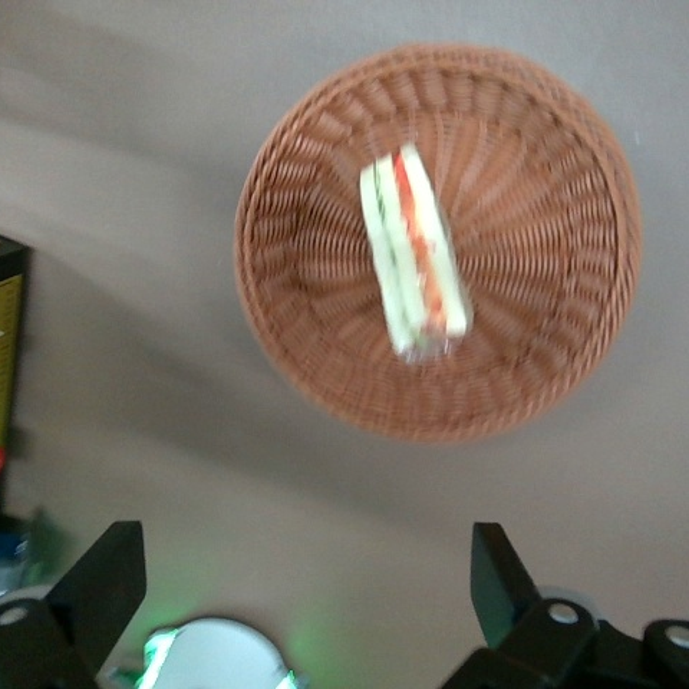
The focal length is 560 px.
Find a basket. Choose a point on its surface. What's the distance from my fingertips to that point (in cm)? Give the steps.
Where the fingertips would meet: pixel (312, 530), depth ≈ 16.3 cm
Basket: pixel (530, 172), depth ≈ 41.6 cm
Ahead = object depth - fingertip depth = 41.6 - 16.3 = 25.3 cm
Right of the fingertips ≈ 14.4 cm
Down from the fingertips ≈ -18.7 cm
Distance = √(ahead² + right² + down²) = √(25.3² + 14.4² + (-18.7)²) = 34.6 cm
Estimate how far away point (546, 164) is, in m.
0.413
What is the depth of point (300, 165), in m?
0.420
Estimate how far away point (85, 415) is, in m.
0.571
